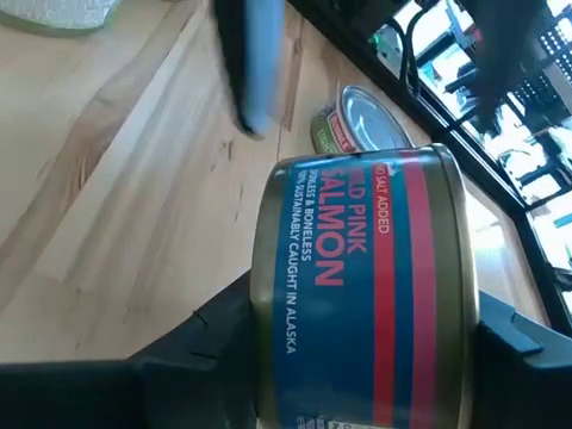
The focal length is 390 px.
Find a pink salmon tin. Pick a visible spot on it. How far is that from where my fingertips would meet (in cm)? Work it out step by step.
Where the fingertips would meet: at (349, 280), depth ~ 10.9 cm
Pink salmon tin: at (370, 286), depth ~ 7.3 cm
Ahead = object depth - fingertip depth = 7.3 - 10.9 = -3.6 cm
Right of the fingertips ~ 0.0 cm
Down from the fingertips ~ -0.5 cm
Total distance = sqrt(ahead**2 + right**2 + down**2) = sqrt((-3.6)**2 + 0.0**2 + (-0.5)**2) = 3.6 cm
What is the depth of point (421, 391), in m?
0.072
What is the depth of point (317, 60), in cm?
35.8
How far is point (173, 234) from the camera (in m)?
0.163
